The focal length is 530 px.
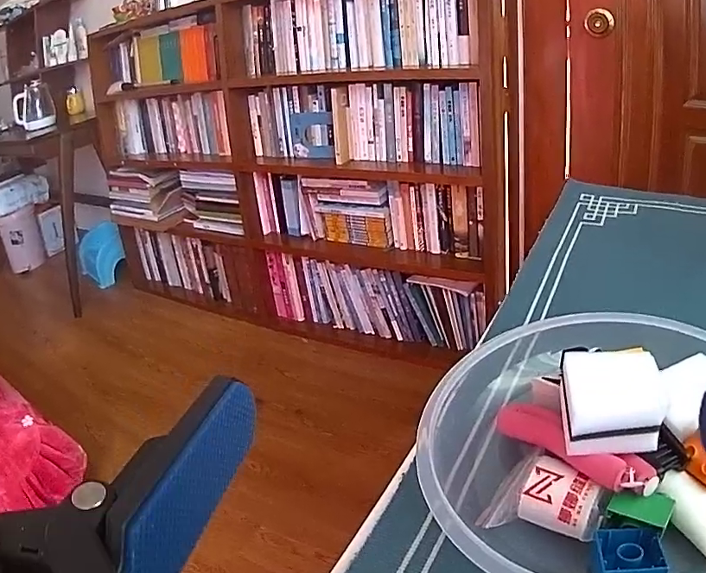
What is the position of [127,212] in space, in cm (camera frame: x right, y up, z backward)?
(-90.0, 26.0, -194.7)

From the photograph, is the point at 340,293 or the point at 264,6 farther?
the point at 340,293

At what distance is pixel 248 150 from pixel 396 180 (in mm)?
501

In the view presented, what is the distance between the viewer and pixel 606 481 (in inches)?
8.49

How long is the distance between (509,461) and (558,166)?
114.1 cm

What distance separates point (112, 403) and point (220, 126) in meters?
0.93

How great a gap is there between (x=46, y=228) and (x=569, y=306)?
113.21 inches

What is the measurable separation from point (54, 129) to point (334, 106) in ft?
4.41

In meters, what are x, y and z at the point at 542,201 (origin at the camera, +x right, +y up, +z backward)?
(0.499, 0.224, -1.329)

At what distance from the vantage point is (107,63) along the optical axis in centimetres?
183.3

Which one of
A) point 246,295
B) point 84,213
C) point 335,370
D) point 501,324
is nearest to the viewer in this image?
point 501,324

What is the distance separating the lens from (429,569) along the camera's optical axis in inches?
9.73

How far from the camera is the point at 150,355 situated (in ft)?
5.74

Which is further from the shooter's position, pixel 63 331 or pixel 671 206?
pixel 63 331

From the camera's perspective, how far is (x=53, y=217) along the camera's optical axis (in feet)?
8.50

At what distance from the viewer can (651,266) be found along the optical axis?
0.45 meters

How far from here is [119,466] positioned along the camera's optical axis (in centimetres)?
129.8

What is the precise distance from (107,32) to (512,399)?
6.481 feet

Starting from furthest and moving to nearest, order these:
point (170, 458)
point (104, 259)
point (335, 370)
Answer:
point (104, 259) > point (335, 370) > point (170, 458)

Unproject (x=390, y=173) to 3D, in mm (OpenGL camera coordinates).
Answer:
(92, 289, -1334)

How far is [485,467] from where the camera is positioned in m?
0.29

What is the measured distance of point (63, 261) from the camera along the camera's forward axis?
2572 millimetres
